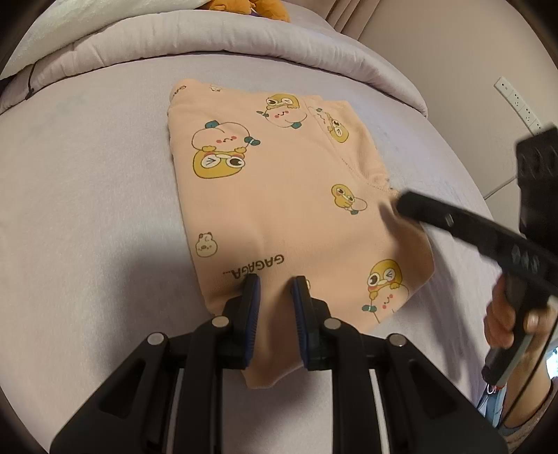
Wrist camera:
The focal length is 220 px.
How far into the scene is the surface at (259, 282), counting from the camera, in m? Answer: I'd say 0.109 m.
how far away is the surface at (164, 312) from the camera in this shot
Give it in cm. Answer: That's 9.0 cm.
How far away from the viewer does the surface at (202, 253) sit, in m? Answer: Somewhere near 0.107 m.
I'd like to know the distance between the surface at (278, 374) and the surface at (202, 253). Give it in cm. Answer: I'd say 7.6 cm.
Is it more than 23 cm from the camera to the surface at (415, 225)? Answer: no
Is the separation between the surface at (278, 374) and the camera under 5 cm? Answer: no
